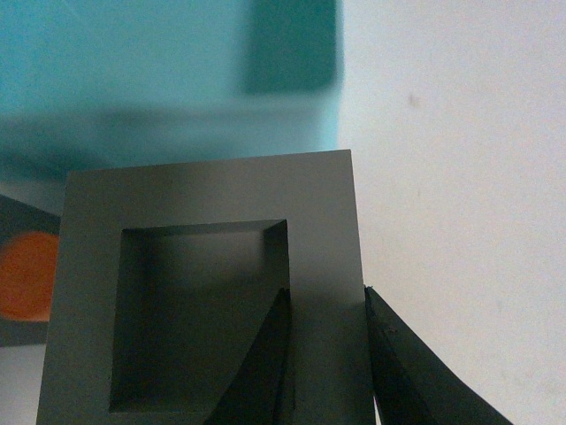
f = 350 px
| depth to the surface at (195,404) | 94 millimetres |
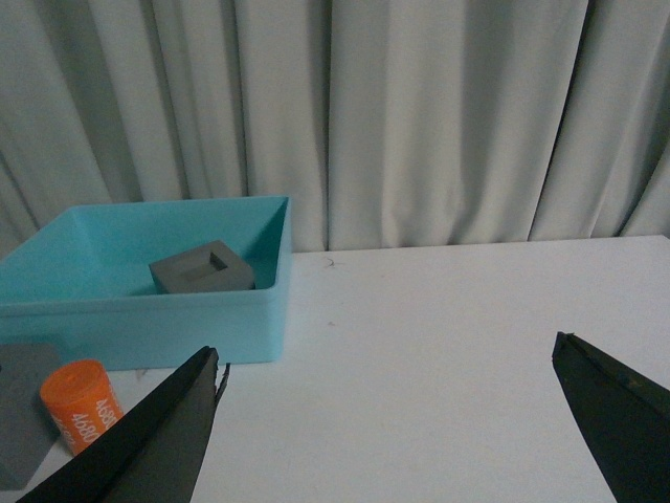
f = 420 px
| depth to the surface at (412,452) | 363 millimetres |
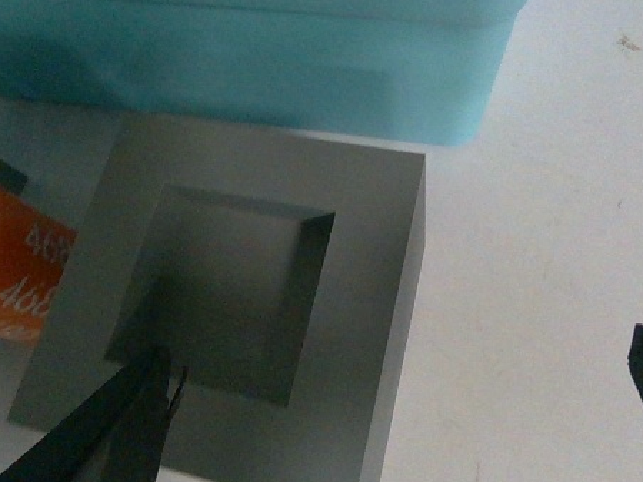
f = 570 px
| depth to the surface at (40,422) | 142 millimetres |
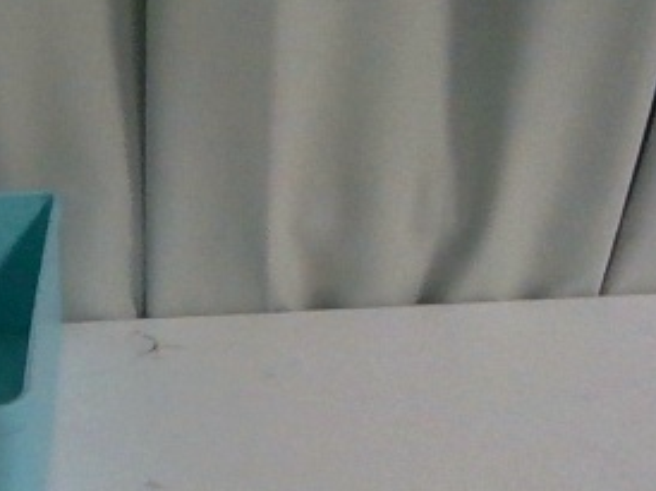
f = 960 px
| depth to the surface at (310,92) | 588 millimetres |
